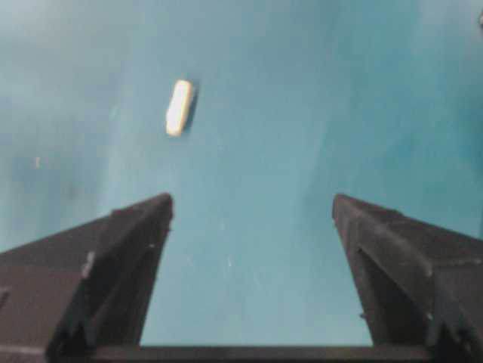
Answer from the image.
> Sanity check: how long is the rod really? Answer in millimeters.
29
> I'm curious how wide the rod is. Answer in millimeters.
11
